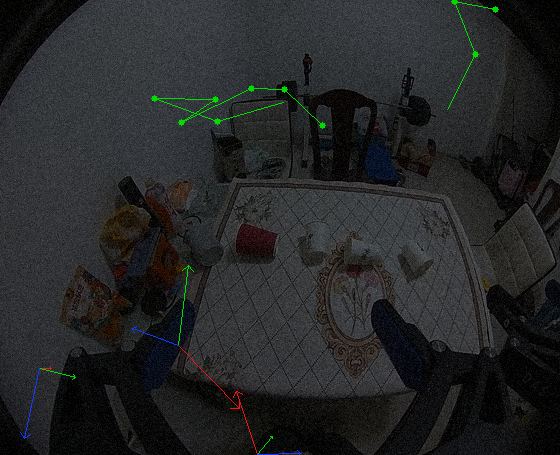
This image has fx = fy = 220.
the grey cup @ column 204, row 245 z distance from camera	0.56 m
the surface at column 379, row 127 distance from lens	1.80 m
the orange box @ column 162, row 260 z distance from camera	0.53 m
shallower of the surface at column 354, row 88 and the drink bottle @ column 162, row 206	The drink bottle @ column 162, row 206
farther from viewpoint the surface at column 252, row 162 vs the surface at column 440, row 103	The surface at column 440, row 103
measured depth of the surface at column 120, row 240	0.51 m
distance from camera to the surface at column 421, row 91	1.56 m
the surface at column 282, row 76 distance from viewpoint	1.75 m
